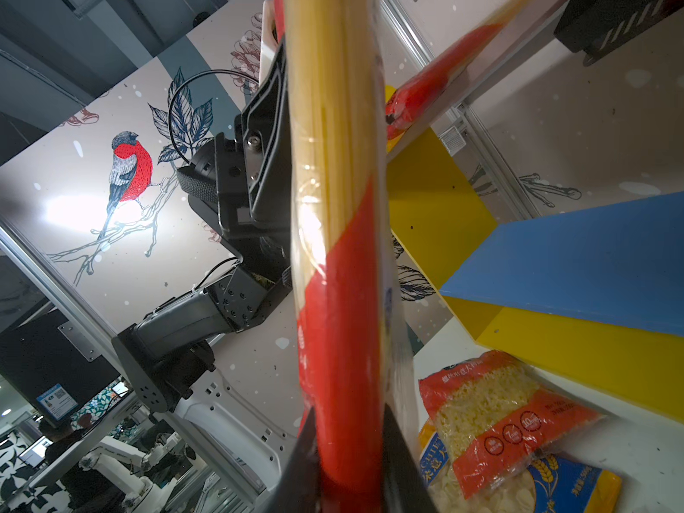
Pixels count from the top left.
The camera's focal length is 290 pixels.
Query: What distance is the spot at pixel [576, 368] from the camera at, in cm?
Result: About 41.2 centimeters.
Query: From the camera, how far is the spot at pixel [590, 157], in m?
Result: Approximately 0.599 meters.
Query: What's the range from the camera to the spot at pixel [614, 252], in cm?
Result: Roughly 34.0 centimeters.
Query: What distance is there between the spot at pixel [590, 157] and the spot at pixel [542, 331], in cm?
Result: That's roughly 37.6 centimeters.
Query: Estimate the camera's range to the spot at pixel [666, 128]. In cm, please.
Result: It's about 46.7 centimeters away.
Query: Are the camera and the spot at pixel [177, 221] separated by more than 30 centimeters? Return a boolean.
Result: true
